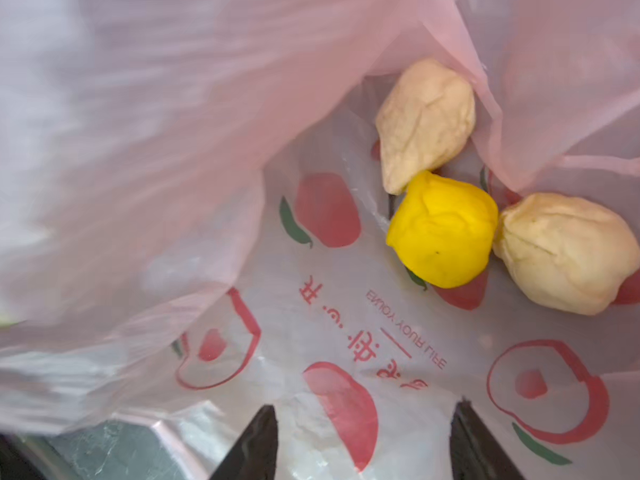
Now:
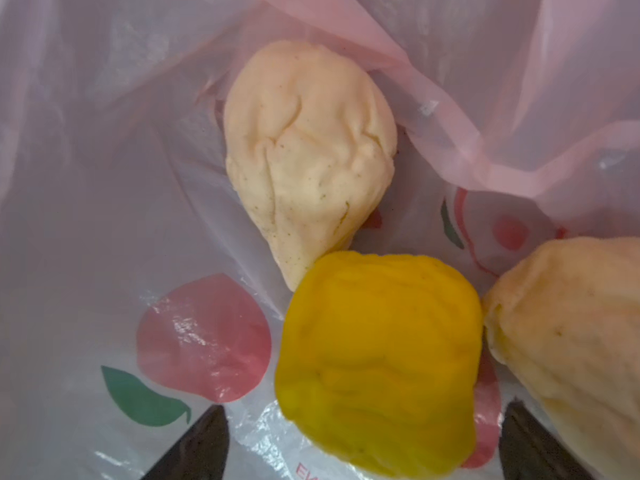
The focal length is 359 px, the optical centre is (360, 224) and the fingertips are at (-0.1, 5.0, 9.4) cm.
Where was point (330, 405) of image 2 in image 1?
[427, 228]
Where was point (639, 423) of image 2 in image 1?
[559, 256]
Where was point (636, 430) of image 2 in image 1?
[557, 260]
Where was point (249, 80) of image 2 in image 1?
[422, 73]
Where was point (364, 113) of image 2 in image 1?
[468, 109]
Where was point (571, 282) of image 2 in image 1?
[542, 204]
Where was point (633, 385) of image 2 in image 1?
[560, 240]
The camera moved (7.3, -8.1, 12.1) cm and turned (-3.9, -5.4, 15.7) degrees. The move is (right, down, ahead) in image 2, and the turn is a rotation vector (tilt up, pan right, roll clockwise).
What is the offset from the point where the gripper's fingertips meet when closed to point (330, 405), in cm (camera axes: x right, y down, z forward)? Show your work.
In image 1: (427, 228)
Lens distortion: small
With the camera's turn undone = (427, 228) rotated by (3.9, 5.4, -15.7) degrees = (458, 180)
Shift in y = 180 − 405 = -225 px
Pixels from centre = 180 − 224 = -44 px
Depth = (focal length × move down − pixels from centre × move ahead) / shift = (359 × (-8.1) − (-44) × 12.1) / (-225) = (-2907.9 − (-532.4)) / (-225) = -2375.5 / (-225) = 10.6 cm
Right of the camera ≈ -0.9 cm
Down from the camera ≈ 5.0 cm
From the fingertips = (right, down, depth) − fingertips = (-0.9, 5.0, 10.6) − (-0.1, 5.0, 9.4) = (-0.8, 0.0, 1.2) cm
If I closed now, would that point be between the fingertips? maybe
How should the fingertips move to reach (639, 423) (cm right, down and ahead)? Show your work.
In image 1: (559, 256)
Lens distortion: small
With the camera's turn undone = (559, 256) rotated by (3.9, 5.4, -15.7) degrees = (604, 170)
Shift in y = 170 − 423 = -253 px
Pixels from centre = 170 − 224 = -54 px
Depth = (focal length × move down − pixels from centre × move ahead) / shift = (359 × (-8.1) − (-54) × 12.1) / (-253) = (-2907.9 − (-653.4)) / (-253) = -2254.5 / (-253) = 8.9 cm
Right of the camera ≈ 7.0 cm
Down from the camera ≈ 4.7 cm
From the fingertips = (right, down, depth) − fingertips = (7.0, 4.7, 8.9) − (-0.1, 5.0, 9.4) = (7.1, -0.3, -0.5) cm
If I closed now, would that point be between the fingertips? no
